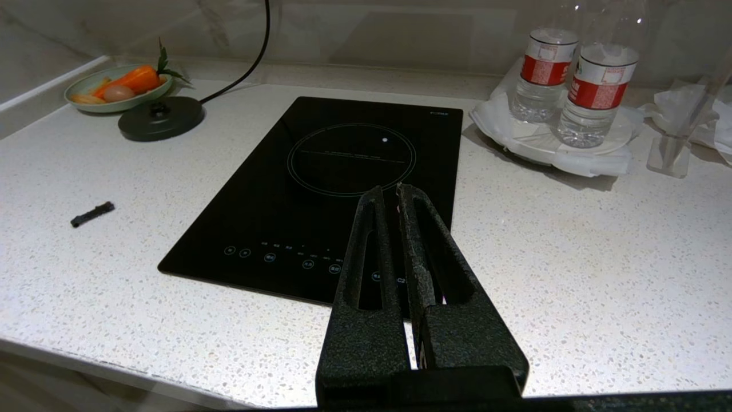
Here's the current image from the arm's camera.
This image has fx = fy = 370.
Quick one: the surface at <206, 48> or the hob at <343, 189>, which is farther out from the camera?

It would be the surface at <206, 48>.

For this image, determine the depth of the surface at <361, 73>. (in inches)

28.3 in or so.

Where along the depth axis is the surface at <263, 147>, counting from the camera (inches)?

Estimated at 23.1 in.

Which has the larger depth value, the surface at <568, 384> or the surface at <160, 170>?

The surface at <160, 170> sits farther back.

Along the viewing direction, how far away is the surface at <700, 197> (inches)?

I'd estimate 18.9 in.

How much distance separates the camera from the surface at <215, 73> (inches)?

It's 30.6 in away.

